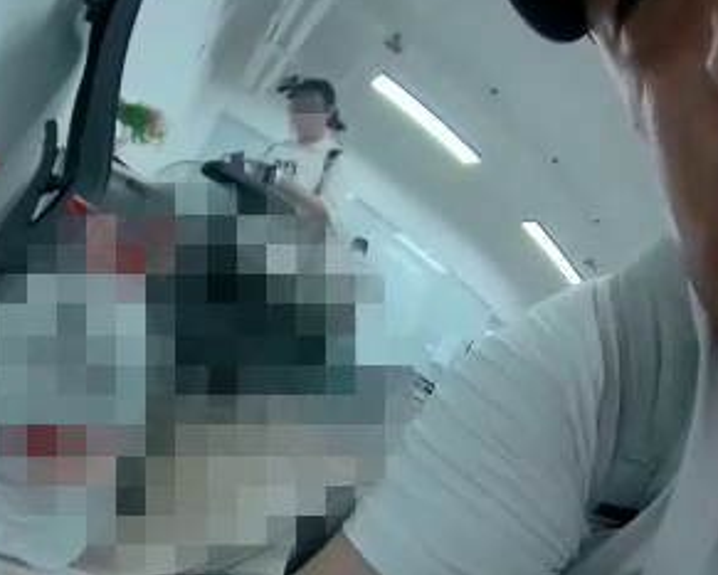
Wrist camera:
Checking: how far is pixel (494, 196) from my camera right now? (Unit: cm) 429.0 cm.
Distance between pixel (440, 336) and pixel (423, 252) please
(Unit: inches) 36.4 in.
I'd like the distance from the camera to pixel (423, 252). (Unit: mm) 4319 mm.
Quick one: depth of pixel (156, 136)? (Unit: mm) 1230 mm.
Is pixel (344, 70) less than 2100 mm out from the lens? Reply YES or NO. NO.
